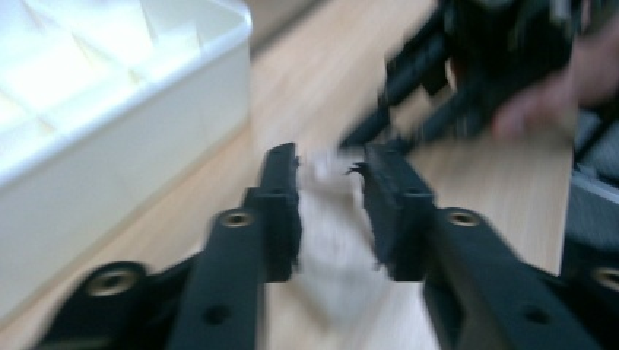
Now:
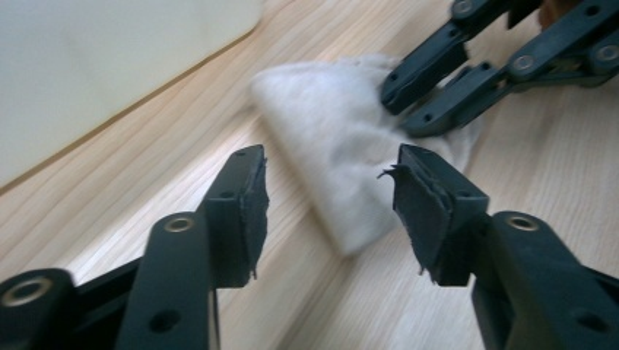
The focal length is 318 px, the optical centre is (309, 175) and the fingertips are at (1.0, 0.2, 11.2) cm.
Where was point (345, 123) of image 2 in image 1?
[311, 211]
